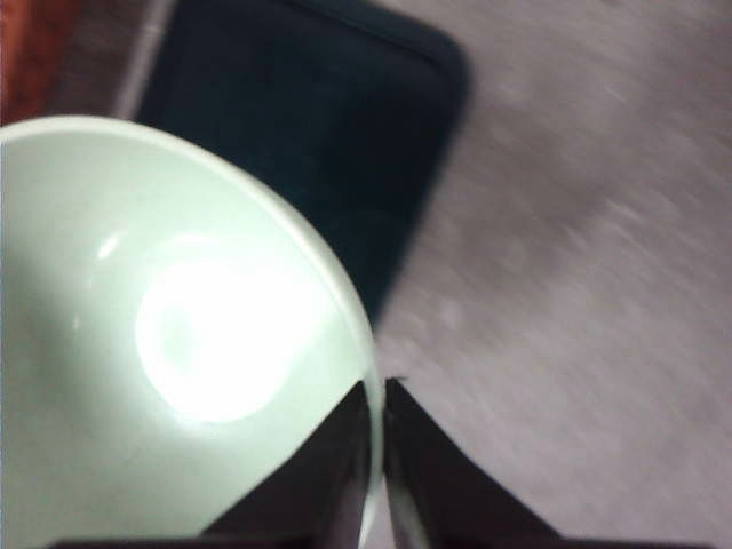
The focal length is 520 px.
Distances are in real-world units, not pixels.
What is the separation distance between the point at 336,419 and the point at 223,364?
7.6 cm

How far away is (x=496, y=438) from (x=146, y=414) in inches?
6.68

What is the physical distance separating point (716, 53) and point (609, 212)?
86mm

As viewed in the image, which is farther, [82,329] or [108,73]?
[108,73]

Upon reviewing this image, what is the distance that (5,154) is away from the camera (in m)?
0.120

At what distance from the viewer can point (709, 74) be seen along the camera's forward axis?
0.785ft

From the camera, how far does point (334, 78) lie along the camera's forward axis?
261 mm

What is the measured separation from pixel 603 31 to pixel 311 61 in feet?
0.462

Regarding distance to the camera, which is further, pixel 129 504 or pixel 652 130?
pixel 652 130

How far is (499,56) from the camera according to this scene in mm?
252

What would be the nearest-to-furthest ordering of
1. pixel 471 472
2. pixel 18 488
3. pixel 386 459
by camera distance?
pixel 471 472 < pixel 386 459 < pixel 18 488

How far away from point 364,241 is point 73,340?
13.9 cm

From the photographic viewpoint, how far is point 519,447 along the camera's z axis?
262 mm

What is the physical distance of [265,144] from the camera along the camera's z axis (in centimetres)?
26.9

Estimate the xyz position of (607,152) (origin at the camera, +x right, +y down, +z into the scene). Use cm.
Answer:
(11.0, -5.7, 24.8)

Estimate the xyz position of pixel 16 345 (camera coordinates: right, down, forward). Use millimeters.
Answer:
(-106, 21, 153)

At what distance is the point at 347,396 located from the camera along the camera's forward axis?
115 mm

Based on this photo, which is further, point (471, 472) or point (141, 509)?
point (141, 509)

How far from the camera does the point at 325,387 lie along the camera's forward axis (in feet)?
0.490

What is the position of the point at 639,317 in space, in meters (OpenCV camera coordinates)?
(0.127, 0.021, 0.250)

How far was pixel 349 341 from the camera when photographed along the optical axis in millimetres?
138

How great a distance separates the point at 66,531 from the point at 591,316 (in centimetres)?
22.6

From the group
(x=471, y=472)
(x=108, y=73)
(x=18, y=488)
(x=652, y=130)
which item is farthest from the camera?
(x=108, y=73)
